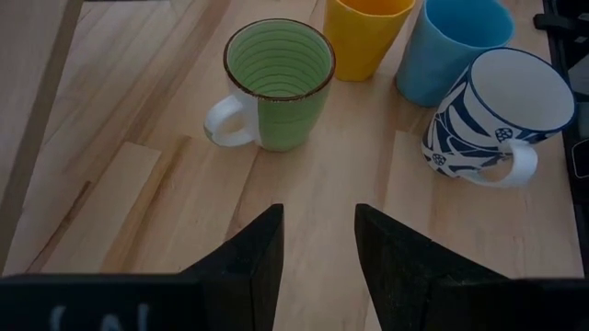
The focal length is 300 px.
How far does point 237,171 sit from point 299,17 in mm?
244

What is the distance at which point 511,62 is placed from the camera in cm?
25.2

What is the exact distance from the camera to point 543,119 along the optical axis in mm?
233

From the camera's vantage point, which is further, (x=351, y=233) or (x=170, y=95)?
(x=170, y=95)

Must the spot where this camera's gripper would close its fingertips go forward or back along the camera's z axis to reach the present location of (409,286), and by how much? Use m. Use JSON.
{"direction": "back", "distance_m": 0.042}

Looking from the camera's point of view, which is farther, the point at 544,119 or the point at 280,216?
the point at 544,119

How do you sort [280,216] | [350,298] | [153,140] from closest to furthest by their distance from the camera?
1. [280,216]
2. [350,298]
3. [153,140]

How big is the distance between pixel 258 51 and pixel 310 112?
0.073 m

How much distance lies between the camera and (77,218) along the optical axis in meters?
0.268

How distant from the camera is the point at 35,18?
0.568 feet

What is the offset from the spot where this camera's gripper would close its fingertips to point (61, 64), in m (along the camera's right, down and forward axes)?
(-0.148, -0.080, 0.063)

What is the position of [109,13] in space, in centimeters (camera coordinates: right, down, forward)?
(-24.3, -20.2, 38.4)

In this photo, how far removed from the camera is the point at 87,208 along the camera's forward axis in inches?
10.73

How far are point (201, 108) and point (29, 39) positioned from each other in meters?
0.170

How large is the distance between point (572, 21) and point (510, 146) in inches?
15.01

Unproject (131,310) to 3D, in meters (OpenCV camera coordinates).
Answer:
(-0.019, 0.017, 0.035)

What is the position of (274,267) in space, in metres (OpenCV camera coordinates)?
(-0.006, 0.028, 0.084)

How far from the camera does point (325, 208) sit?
292 mm

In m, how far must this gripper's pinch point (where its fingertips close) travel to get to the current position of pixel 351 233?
0.184

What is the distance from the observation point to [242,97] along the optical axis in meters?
0.220

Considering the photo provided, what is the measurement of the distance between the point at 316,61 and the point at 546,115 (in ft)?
0.624

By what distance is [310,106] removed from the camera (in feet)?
0.756

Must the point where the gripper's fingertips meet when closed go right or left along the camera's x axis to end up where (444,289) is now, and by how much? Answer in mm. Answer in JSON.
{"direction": "right", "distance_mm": 17}

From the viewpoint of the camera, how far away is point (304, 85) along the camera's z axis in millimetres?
278

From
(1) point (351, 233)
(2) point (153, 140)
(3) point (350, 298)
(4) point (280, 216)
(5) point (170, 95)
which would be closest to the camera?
(4) point (280, 216)

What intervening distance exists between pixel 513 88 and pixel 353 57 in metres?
0.151

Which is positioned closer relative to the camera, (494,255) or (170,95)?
(494,255)
